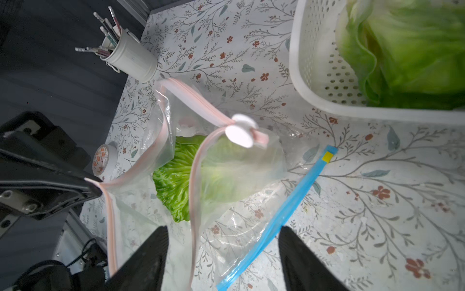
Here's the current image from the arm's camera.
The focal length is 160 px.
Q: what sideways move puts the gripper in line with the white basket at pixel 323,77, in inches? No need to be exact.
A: 6 right
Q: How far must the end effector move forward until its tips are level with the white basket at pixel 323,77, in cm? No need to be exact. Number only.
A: 22
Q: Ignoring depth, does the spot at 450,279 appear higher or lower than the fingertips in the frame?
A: lower
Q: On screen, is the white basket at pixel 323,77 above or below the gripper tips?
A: above
